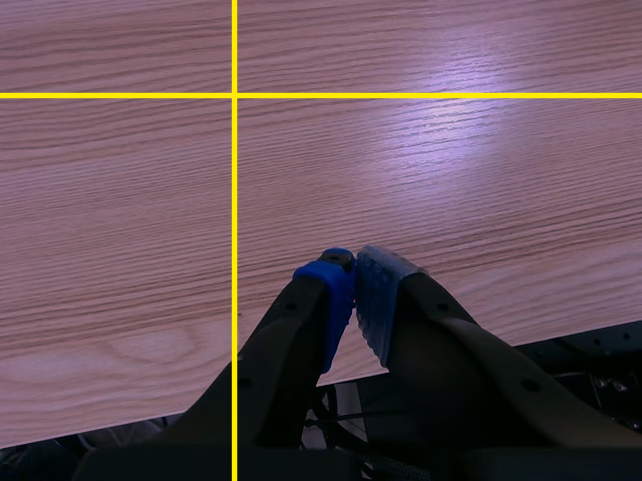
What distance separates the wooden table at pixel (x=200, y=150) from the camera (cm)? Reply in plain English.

Somewhere near 18.9 cm.

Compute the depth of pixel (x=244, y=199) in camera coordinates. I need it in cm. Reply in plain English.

The camera is 18.4 cm from pixel (x=244, y=199).

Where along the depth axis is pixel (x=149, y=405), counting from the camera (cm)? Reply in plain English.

About 16.5 cm from the camera.

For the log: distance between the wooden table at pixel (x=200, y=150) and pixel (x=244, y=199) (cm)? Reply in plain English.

Approximately 3.3 cm.

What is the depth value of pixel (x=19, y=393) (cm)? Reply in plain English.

Close to 16.6 cm.

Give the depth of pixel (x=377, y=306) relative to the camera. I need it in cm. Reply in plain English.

Somewhere near 11.7 cm.

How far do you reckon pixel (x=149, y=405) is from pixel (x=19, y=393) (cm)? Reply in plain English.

Approximately 5.6 cm.

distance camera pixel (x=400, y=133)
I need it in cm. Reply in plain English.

The camera is 19.1 cm from pixel (x=400, y=133).

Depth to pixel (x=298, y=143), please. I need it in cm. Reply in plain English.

It's about 19.0 cm away.

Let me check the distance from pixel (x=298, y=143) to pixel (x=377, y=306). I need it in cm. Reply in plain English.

Estimated: 10.4 cm.

